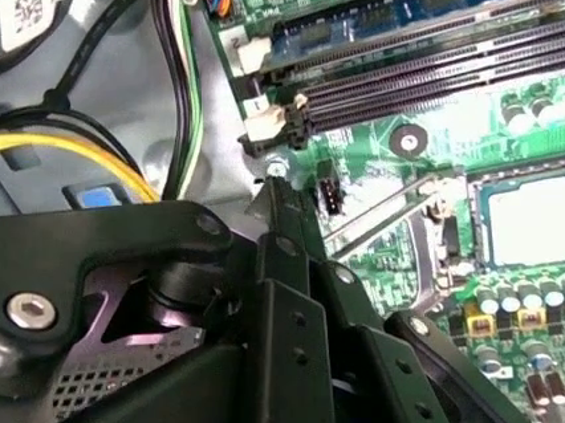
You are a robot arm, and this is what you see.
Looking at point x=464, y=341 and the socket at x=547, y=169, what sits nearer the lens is the socket at x=547, y=169.
